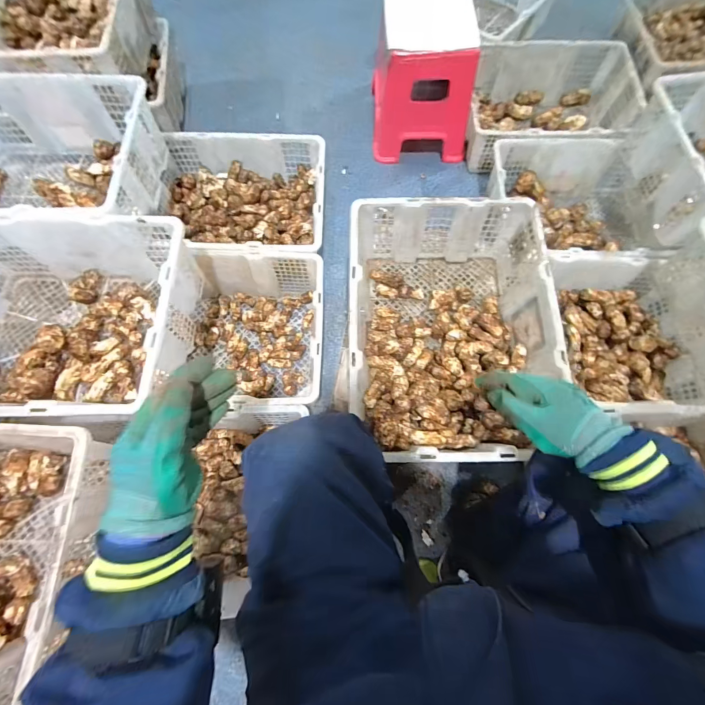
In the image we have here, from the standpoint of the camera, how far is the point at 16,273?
2.545ft

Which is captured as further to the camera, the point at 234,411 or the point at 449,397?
the point at 234,411

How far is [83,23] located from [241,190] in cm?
52.7

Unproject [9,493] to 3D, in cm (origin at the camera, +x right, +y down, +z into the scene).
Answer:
(-57.3, 23.6, 62.0)

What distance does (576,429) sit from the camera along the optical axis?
325 millimetres

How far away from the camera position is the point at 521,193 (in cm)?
96.3

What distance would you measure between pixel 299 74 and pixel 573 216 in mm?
989

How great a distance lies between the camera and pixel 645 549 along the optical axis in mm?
288

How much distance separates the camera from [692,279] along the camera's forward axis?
0.67m

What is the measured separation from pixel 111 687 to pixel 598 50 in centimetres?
161.1

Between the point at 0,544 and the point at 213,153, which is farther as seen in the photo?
the point at 213,153

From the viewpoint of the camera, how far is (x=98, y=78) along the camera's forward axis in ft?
2.37

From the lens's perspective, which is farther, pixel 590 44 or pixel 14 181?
pixel 590 44

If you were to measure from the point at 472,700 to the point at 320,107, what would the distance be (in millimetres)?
1394

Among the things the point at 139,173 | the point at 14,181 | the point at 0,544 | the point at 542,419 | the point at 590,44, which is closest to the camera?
the point at 542,419

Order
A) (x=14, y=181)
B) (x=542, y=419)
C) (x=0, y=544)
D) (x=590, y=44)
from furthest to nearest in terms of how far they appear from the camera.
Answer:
(x=590, y=44) → (x=14, y=181) → (x=0, y=544) → (x=542, y=419)

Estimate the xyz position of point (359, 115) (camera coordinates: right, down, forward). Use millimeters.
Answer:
(25, -772, 1148)

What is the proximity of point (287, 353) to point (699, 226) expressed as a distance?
2.958 ft

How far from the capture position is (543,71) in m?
1.06

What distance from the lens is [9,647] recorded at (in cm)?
54.1

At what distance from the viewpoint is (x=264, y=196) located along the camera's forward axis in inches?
37.68

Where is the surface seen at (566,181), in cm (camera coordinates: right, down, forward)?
(61.4, -48.8, 97.5)

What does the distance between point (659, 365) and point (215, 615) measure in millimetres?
994
